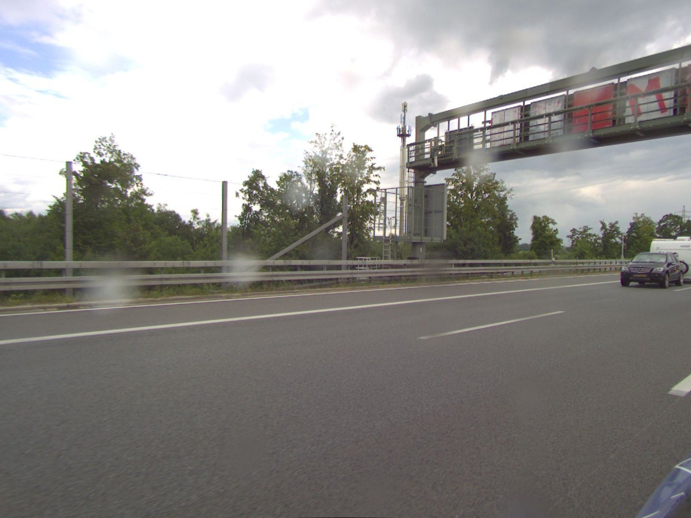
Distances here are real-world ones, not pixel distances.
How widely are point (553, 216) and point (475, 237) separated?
26.1 m

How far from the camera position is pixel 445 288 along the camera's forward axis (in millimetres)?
17917

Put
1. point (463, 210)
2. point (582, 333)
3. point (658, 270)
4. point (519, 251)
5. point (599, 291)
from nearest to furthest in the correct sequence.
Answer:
point (582, 333) → point (599, 291) → point (658, 270) → point (463, 210) → point (519, 251)

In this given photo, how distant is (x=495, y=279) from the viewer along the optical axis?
78.2ft

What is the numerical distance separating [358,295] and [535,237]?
59.1 meters

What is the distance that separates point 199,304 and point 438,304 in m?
6.70

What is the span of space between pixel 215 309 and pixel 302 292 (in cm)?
493

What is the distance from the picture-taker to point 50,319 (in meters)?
9.15

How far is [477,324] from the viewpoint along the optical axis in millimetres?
8974

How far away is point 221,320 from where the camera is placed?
917 cm

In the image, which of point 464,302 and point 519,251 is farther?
point 519,251

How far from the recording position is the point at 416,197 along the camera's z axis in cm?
2393

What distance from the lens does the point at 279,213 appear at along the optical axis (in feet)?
131

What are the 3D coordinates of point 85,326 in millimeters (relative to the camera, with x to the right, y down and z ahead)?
(-5015, 1252, 8276)

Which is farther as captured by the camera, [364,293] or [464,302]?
[364,293]

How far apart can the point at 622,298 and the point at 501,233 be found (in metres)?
43.9

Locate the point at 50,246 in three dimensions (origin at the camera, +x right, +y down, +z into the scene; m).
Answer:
(-16.42, -0.67, 23.84)

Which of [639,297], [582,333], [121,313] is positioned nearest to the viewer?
[582,333]

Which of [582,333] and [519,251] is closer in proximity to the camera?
[582,333]

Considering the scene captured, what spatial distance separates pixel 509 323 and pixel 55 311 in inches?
419

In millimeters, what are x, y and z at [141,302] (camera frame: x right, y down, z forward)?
(-5947, 1217, 12491)

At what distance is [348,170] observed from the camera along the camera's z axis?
37.6 metres

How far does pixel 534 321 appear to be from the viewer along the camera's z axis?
9.53 meters
